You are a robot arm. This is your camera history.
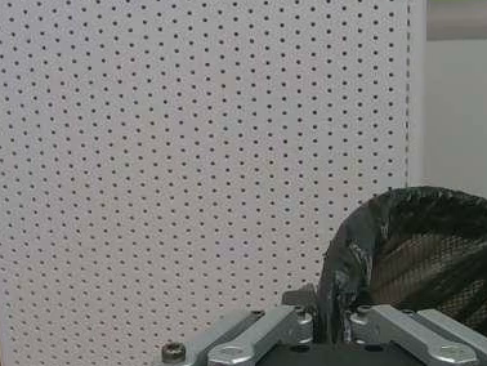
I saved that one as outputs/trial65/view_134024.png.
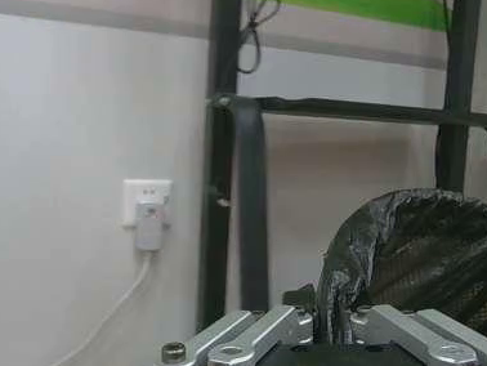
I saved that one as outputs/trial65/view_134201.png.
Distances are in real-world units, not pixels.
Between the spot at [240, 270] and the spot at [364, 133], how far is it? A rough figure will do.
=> 51 centimetres
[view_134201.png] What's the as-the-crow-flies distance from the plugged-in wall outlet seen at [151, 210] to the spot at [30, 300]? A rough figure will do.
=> 25 centimetres
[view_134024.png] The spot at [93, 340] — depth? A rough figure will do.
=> 67 centimetres
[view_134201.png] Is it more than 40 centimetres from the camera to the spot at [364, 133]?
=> yes
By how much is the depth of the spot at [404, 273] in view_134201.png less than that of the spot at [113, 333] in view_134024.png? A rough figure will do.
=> 41 centimetres
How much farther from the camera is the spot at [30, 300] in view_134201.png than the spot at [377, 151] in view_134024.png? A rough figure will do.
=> 33 centimetres
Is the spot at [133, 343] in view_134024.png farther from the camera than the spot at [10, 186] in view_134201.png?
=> no
